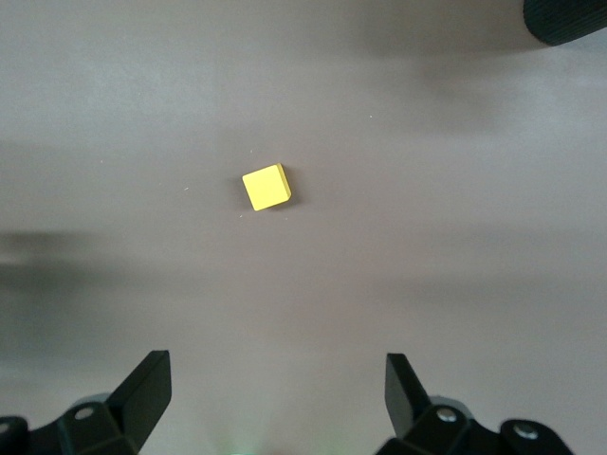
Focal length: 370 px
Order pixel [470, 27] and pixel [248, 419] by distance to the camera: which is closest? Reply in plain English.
Should be pixel [470, 27].
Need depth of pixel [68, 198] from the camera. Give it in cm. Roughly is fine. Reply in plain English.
55 centimetres or so.
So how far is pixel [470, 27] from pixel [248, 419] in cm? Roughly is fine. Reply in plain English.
Around 68 centimetres.
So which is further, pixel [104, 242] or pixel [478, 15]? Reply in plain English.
Pixel [104, 242], by depth.
